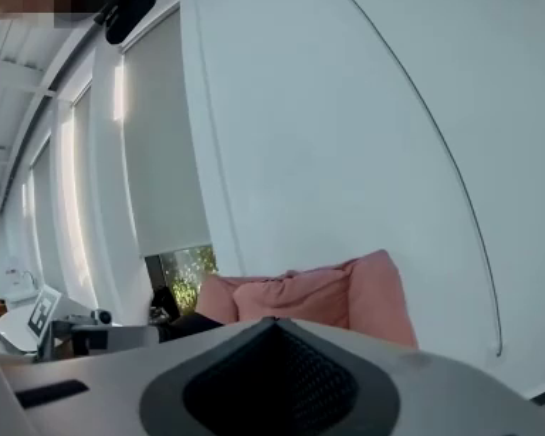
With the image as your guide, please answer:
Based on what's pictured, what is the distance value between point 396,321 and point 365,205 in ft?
1.061

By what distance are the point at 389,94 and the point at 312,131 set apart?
25.9 cm

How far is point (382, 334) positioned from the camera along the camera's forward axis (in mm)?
423

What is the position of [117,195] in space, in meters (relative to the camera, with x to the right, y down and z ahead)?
(-0.974, -0.140, 1.174)

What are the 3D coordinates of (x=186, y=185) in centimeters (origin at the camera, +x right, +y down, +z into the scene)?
(-44.2, -16.8, 105.4)

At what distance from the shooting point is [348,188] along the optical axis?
60.5cm

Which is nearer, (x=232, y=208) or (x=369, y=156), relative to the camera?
(x=369, y=156)

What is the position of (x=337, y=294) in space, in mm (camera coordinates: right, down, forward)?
(181, 216, 569)

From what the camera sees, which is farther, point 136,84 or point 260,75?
point 136,84

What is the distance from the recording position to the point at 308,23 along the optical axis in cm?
59.4

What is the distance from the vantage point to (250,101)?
0.699m

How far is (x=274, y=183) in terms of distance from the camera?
2.262ft

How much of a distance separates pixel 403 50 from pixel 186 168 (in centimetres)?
104.5

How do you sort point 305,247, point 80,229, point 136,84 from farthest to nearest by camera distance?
1. point 80,229
2. point 136,84
3. point 305,247

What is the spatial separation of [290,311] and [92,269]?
6.175 feet

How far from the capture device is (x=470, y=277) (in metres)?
0.478

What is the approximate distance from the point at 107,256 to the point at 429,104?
1620mm

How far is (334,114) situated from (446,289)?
0.625 meters

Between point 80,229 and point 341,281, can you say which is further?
point 80,229

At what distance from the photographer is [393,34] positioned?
49.7 cm

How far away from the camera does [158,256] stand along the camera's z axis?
137.1 centimetres

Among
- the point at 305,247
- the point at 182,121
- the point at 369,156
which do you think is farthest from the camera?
the point at 182,121

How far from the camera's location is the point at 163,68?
3.561 feet
